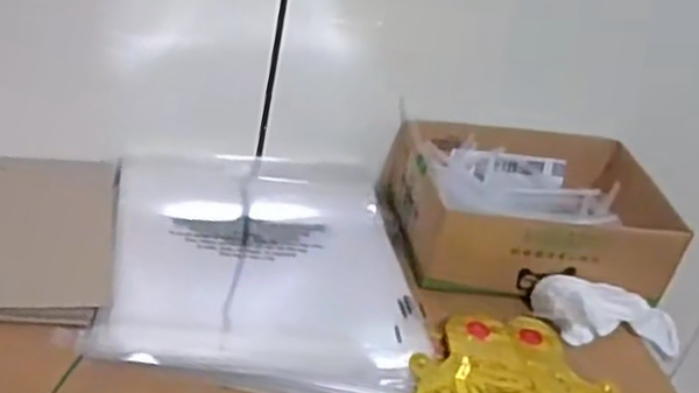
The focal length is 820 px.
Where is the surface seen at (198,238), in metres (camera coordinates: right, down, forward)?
(-0.111, 0.031, 0.595)

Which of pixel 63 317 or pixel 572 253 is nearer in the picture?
pixel 63 317

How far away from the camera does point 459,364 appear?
0.546m

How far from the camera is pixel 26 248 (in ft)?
2.007

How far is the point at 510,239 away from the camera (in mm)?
597

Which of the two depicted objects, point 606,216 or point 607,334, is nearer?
point 607,334

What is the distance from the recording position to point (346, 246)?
0.630m

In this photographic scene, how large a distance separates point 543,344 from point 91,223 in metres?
0.347

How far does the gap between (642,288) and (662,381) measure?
0.076 m

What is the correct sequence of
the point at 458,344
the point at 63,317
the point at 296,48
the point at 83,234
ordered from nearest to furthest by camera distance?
1. the point at 63,317
2. the point at 458,344
3. the point at 83,234
4. the point at 296,48

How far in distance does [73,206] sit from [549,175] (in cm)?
39.0

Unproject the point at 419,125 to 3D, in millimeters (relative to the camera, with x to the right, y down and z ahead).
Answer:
(55, -58, 673)

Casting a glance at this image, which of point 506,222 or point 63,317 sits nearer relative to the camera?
point 63,317

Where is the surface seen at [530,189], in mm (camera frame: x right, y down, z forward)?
(144, -7, 701)

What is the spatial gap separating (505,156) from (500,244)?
0.409ft

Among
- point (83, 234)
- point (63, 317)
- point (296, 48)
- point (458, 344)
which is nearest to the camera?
point (63, 317)

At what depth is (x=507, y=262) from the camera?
609 millimetres

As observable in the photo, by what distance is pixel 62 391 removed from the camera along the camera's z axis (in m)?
0.471

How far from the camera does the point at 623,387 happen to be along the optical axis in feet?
1.884

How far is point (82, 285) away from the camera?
0.636 m

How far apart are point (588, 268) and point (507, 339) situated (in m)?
0.091

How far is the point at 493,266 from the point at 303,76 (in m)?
0.270

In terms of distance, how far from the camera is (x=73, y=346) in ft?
1.620
